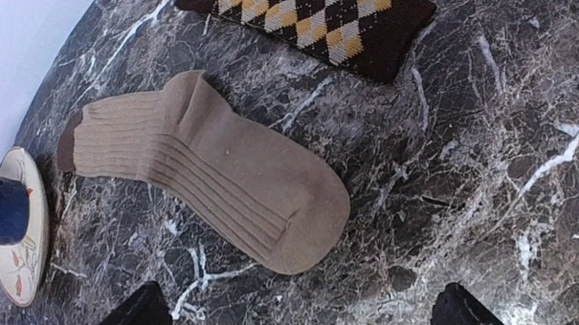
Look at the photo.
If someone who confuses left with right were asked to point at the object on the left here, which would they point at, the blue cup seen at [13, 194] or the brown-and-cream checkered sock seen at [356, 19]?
the brown-and-cream checkered sock

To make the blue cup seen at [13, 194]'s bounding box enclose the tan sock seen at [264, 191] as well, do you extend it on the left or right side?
right

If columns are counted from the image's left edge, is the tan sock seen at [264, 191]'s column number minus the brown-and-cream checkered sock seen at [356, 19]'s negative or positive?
negative

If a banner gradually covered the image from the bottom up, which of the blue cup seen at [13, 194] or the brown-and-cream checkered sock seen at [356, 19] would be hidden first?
the blue cup

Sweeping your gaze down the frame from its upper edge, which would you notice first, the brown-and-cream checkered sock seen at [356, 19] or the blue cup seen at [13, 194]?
the brown-and-cream checkered sock

